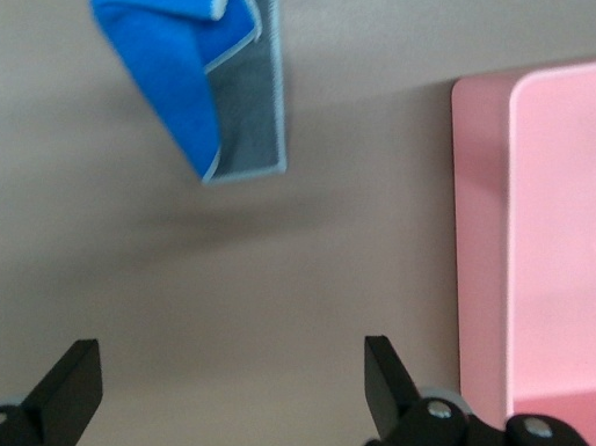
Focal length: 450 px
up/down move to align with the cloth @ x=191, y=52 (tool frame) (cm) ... up by 13
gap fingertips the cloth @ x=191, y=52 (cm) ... 20
